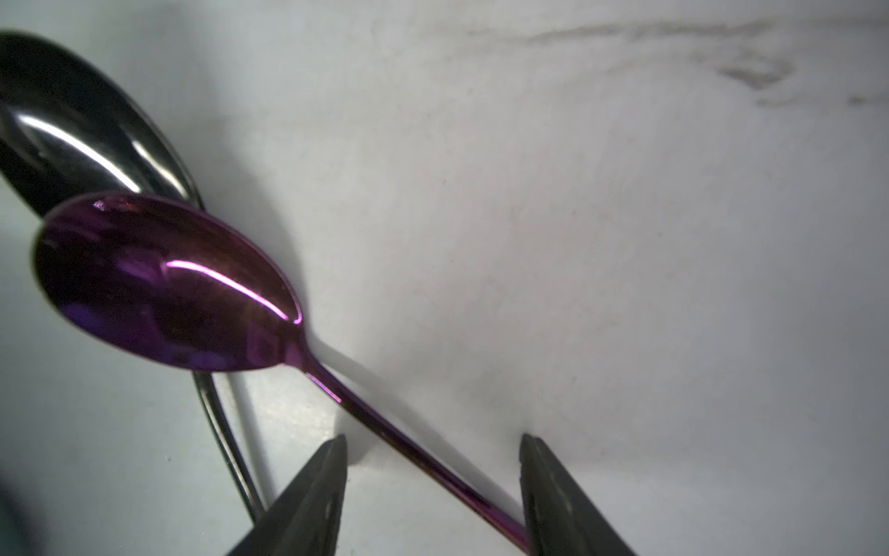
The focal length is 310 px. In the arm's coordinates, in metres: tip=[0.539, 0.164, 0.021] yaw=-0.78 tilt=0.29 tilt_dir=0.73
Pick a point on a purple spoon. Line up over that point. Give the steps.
Purple spoon: at (167, 284)
Where the gripper would land: (433, 454)
Gap right in the image ≈ -0.062 m
Gap up in the image ≈ 0.051 m
Image right, in the arm's axes = (cos(yaw), sin(yaw)) = (cos(-0.78), sin(-0.78)) = (0.711, -0.703)
Image up, in the arm's axes = (-sin(yaw), cos(yaw)) = (0.703, 0.711)
Move = gap right × image right + gap up × image up = -0.062 × (0.711, -0.703) + 0.051 × (0.703, 0.711) = (-0.008, 0.080) m
Target = tip + move = (0.539, 0.164) + (-0.008, 0.080) = (0.531, 0.244) m
Length of the move = √((-0.008)² + 0.080²) = 0.080 m
Already lined up (within 0.02 m)? 0.080 ≥ 0.02, so no
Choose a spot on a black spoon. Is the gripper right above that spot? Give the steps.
Black spoon: at (71, 124)
Where the gripper would land: (433, 454)
Gap right in the image ≈ -0.079 m
Gap up in the image ≈ 0.084 m
Image right, in the arm's axes = (cos(yaw), sin(yaw)) = (cos(-0.78), sin(-0.78)) = (0.711, -0.703)
Image up, in the arm's axes = (-sin(yaw), cos(yaw)) = (0.703, 0.711)
Move = gap right × image right + gap up × image up = -0.079 × (0.711, -0.703) + 0.084 × (0.703, 0.711) = (0.003, 0.115) m
Target = tip + move = (0.539, 0.164) + (0.003, 0.115) = (0.542, 0.279) m
Length of the move = √(0.003² + 0.115²) = 0.115 m
Lined up (within 0.02 m)? 0.115 ≥ 0.02, so no
